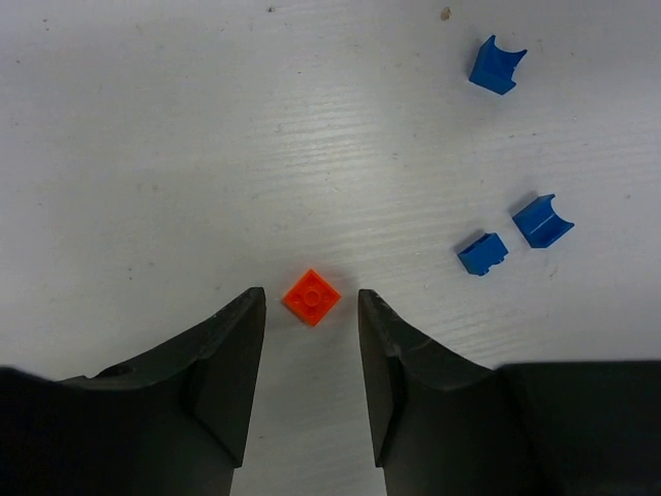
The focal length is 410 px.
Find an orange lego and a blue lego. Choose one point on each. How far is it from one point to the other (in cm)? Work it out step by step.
Orange lego: at (313, 297), depth ≈ 15.5 cm
Blue lego: at (494, 66), depth ≈ 15.8 cm
Offset across the image ≈ 11.5 cm
Depth offset = 15.8 − 15.5 = 0.3 cm
Straight-line distance = √(offset across the image² + depth offset²) = √(11.5² + 0.3²) = 11.5 cm
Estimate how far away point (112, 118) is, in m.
0.148
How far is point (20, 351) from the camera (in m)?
0.145
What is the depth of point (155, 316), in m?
0.150
